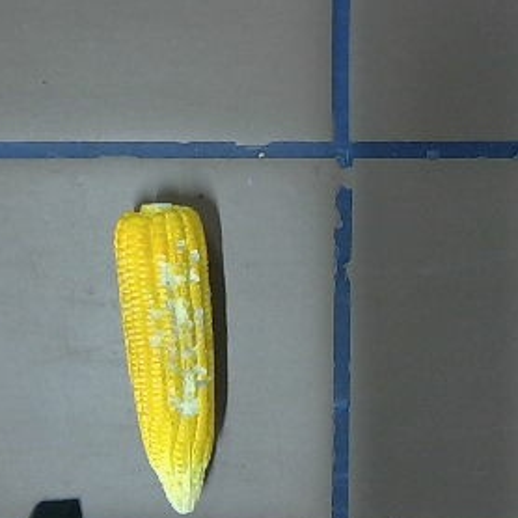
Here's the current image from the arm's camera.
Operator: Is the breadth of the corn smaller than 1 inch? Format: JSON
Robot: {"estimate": false}
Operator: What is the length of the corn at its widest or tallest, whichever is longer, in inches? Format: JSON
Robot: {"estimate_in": 7.2}
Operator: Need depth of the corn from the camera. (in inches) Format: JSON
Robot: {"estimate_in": 18.5}
